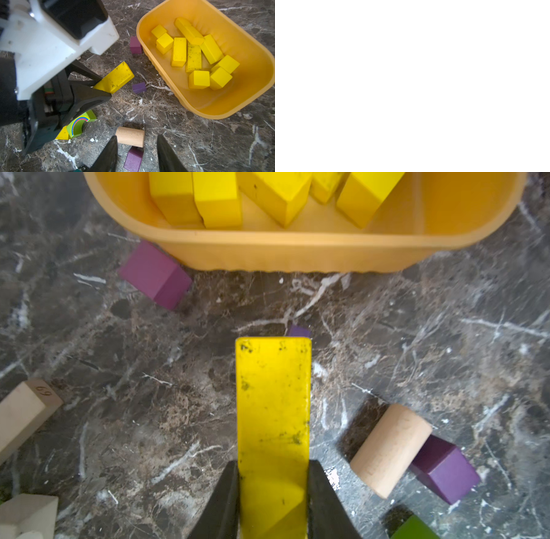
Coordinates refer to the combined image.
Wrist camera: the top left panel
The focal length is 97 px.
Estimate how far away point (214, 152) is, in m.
0.192
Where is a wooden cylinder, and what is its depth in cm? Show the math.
Position in the image: (130, 136)
Edge pixels: (115, 134), (144, 139)
Size in pixels = √((144 - 115)² + (139 - 134)²) = 29 px
Physical size ≈ 6.1 cm
Distance from the camera = focal length · physical size / size in pixels = 97 · 6.1 / 29 = 20.4 cm
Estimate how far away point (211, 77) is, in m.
0.195
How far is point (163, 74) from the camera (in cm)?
17.9
